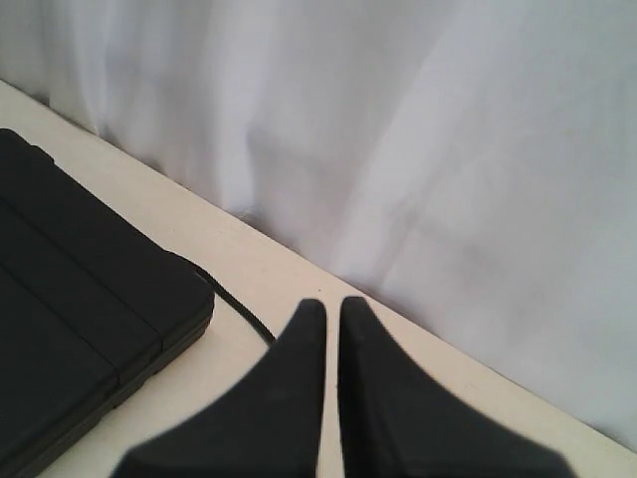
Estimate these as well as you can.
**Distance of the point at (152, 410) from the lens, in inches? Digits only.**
14.5

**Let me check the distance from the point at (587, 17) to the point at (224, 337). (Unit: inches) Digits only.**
14.5

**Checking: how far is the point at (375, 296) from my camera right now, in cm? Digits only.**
53.5

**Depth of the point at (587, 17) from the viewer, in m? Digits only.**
0.322

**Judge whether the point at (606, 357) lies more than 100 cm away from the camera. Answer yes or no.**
no

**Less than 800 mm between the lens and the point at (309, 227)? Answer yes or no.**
yes

